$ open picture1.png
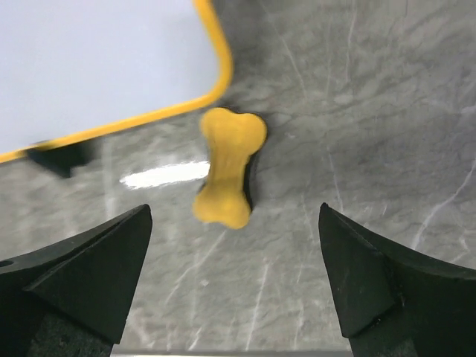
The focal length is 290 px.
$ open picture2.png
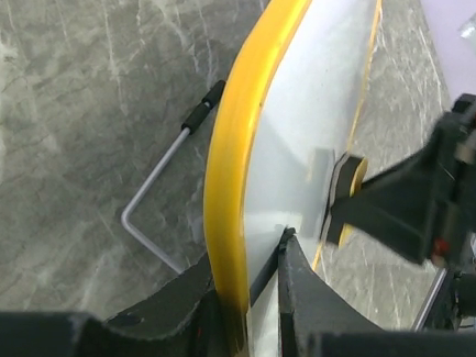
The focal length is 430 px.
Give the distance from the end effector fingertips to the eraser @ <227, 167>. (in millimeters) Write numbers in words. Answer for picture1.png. thirty-six millimetres
